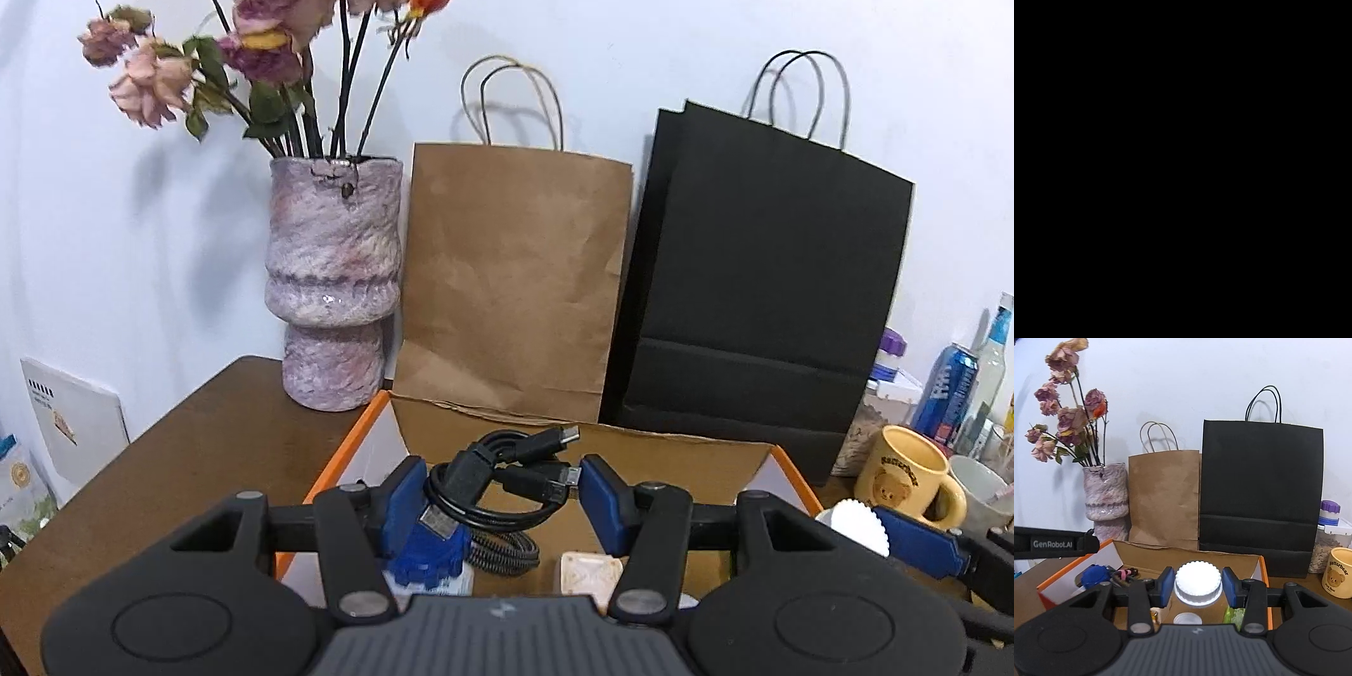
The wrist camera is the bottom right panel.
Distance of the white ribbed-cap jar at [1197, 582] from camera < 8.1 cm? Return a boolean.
false
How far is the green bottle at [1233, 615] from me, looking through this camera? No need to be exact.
23 cm
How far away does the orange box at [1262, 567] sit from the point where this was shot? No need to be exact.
29 cm
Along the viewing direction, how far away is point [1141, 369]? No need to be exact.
49 cm
